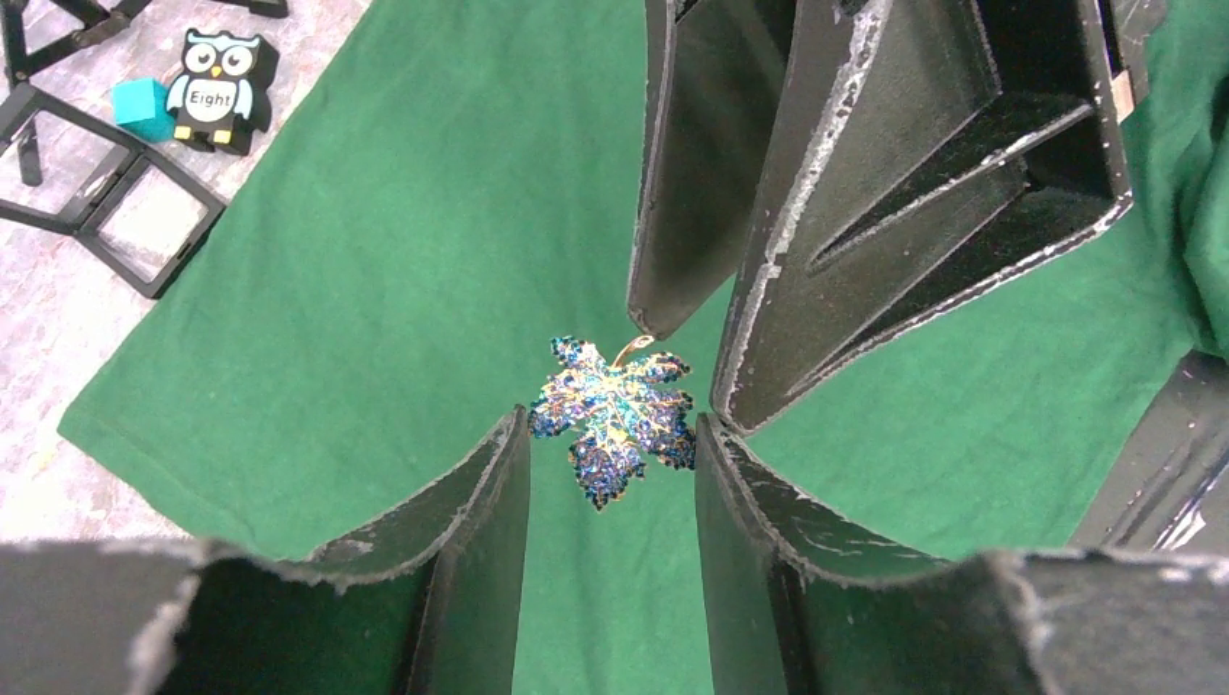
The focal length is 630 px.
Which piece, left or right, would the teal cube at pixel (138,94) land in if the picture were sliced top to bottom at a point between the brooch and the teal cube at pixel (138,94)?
left
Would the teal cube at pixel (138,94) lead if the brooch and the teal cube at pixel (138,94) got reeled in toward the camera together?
no
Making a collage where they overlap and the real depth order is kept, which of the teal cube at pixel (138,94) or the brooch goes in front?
the brooch
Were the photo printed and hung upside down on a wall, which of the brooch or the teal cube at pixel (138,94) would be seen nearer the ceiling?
the brooch
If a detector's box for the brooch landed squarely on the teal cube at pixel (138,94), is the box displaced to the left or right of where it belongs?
left
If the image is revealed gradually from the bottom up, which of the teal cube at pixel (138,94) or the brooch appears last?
the teal cube
